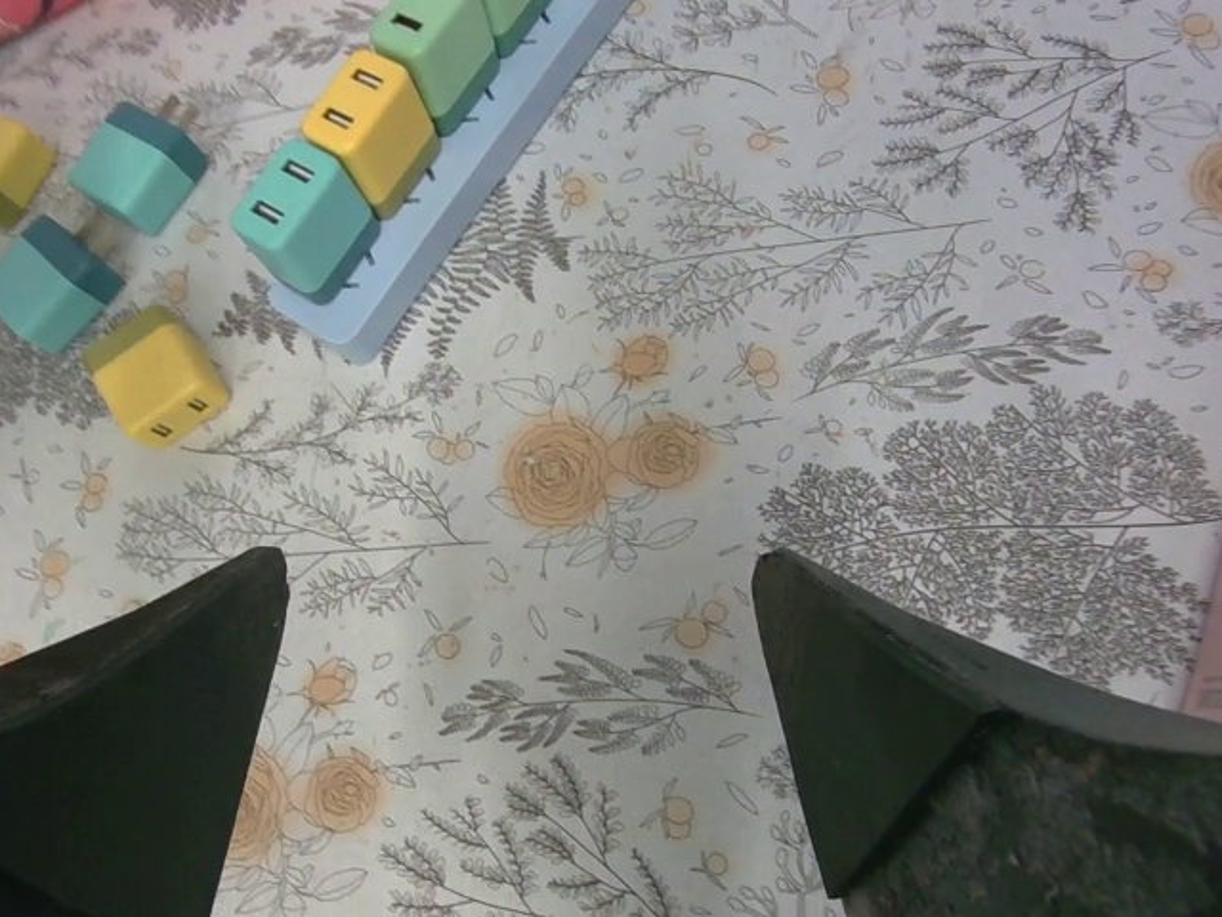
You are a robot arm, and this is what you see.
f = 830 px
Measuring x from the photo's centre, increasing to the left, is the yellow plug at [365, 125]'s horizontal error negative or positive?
positive
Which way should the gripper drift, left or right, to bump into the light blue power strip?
left
